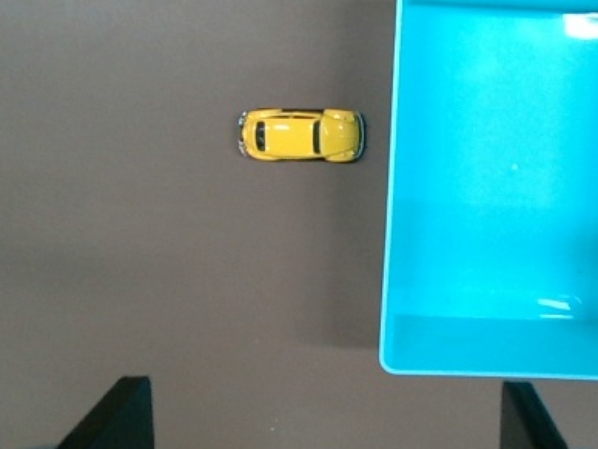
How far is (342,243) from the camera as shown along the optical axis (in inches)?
22.27

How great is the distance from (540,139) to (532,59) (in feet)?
0.239

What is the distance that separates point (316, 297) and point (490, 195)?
0.191m

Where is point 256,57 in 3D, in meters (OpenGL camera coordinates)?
(-0.037, 0.149, -0.531)

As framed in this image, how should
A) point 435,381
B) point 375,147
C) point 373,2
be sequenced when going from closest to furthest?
point 373,2
point 375,147
point 435,381

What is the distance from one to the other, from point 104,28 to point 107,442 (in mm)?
480

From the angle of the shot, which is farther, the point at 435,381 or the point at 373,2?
the point at 435,381

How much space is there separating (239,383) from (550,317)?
31.2cm

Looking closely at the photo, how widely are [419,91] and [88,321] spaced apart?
388mm

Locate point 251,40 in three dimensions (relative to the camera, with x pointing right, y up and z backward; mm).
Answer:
(-41, 163, -528)

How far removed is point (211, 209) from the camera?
0.572 m

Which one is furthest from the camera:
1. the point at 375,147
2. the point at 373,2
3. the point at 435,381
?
the point at 435,381

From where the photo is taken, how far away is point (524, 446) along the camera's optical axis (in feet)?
0.407

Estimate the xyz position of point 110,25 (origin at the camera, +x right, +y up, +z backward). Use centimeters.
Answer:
(-16.6, 17.7, -53.8)

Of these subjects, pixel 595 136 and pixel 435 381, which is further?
pixel 435 381

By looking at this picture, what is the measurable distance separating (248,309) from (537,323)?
0.908 ft

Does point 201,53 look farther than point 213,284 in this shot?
No

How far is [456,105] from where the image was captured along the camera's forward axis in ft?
1.709

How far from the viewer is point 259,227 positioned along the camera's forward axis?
0.571m

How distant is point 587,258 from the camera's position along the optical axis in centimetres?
53.9

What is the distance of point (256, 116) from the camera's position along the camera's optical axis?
51.8 cm

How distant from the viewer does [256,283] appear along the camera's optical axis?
0.586 meters

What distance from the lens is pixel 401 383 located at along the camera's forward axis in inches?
23.44
